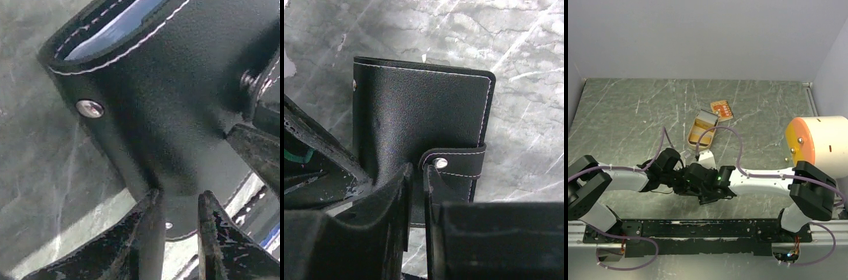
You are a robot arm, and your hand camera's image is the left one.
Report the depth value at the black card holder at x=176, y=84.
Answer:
118 mm.
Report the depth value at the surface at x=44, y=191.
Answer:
129 mm.
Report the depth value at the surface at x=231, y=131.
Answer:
149 mm.
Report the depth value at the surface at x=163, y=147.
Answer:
129 mm.
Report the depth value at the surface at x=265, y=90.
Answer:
153 mm.
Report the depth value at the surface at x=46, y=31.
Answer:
106 mm.
